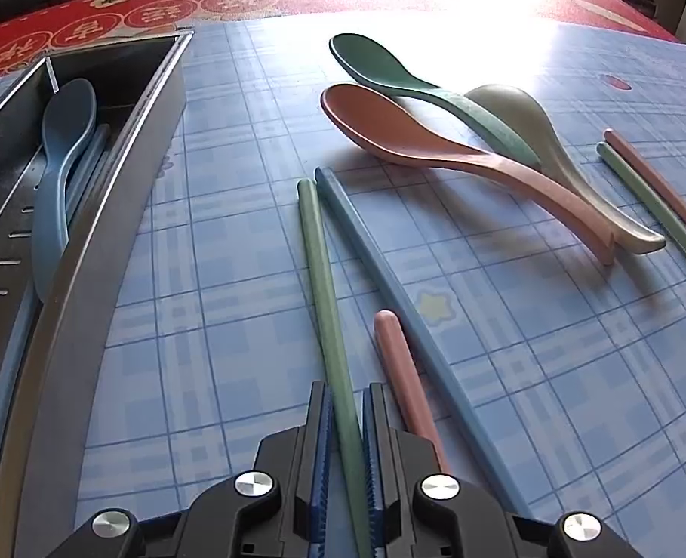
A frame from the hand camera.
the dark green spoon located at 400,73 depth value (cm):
24.5
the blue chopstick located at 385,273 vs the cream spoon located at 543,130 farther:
cream spoon
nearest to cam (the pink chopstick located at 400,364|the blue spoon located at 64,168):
pink chopstick
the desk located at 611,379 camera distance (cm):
14.0
